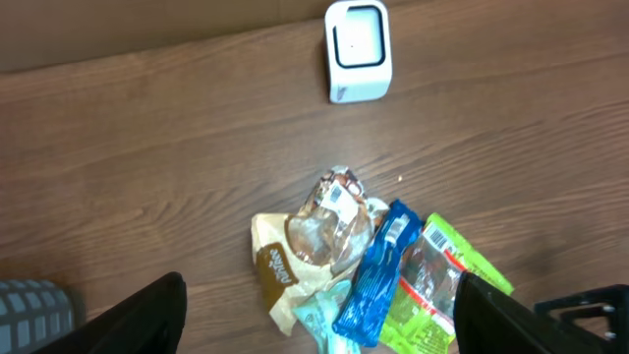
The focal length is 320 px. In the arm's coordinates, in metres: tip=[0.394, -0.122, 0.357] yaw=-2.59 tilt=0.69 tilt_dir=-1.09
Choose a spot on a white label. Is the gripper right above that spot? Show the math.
White label: pixel (339, 202)
Where the gripper would land: (299, 262)
Gap right in the image ≈ 0.051 m
Gap up in the image ≈ 0.079 m
Image right, in the arm's axes = (cos(yaw), sin(yaw)) = (cos(-2.59), sin(-2.59)) = (-0.852, -0.524)
Image up, in the arm's axes = (-sin(yaw), cos(yaw)) = (0.524, -0.852)
Move = gap right × image right + gap up × image up = 0.051 × (-0.852, -0.524) + 0.079 × (0.524, -0.852) = (-0.002, -0.094) m
Goal = tip + move = (0.394, -0.122) + (-0.002, -0.094) = (0.392, -0.216) m
Length of the move = √((-0.002)² + (-0.094)²) = 0.094 m
Lined up (within 0.02 m)? 0.094 ≥ 0.02, so no
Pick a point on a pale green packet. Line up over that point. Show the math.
Pale green packet: pixel (418, 329)
Where the gripper would land: (299, 262)
Gap right in the image ≈ 0.157 m
Gap up in the image ≈ -0.083 m
Image right, in the arm's axes = (cos(yaw), sin(yaw)) = (cos(-2.59), sin(-2.59)) = (-0.852, -0.524)
Image up, in the arm's axes = (-sin(yaw), cos(yaw)) = (0.524, -0.852)
Move = gap right × image right + gap up × image up = 0.157 × (-0.852, -0.524) + (-0.083) × (0.524, -0.852) = (-0.177, -0.012) m
Goal = tip + move = (0.394, -0.122) + (-0.177, -0.012) = (0.217, -0.134) m
Length of the move = √((-0.177)² + (-0.012)²) = 0.177 m
Lined up to begin with (within 0.02 m)? 0.177 ≥ 0.02, so no
